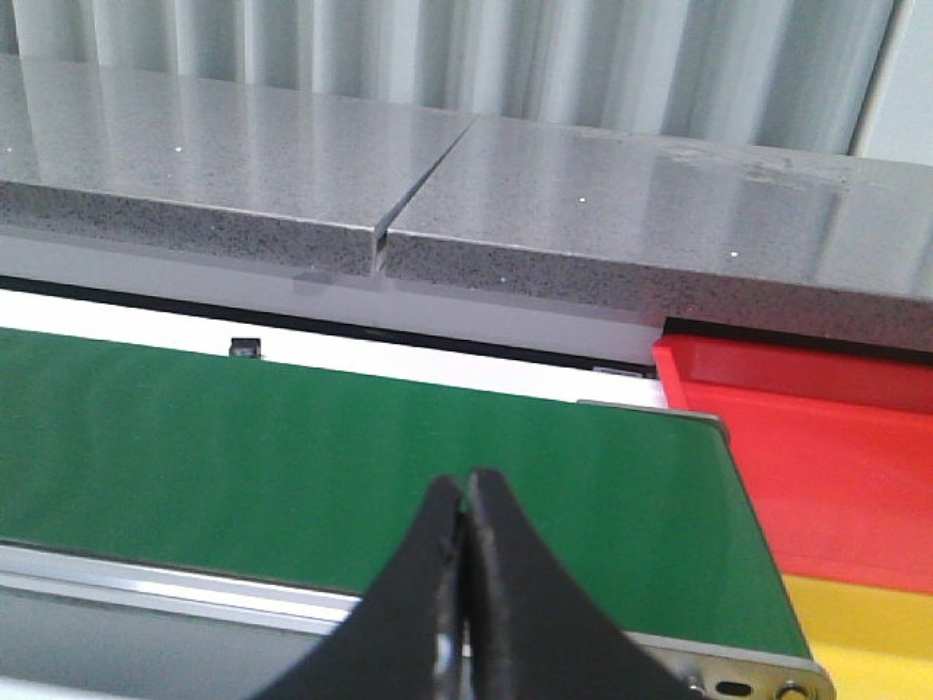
tool tip to the red tray at x=817, y=467	41.5 centimetres
Gripper-view vertical move to the yellow tray at x=868, y=629	down
the yellow tray at x=868, y=629 left/right from fingers	right 18.0 centimetres
forward gap from the fingertips along the tool axis to the yellow tray at x=868, y=629	16.4 centimetres
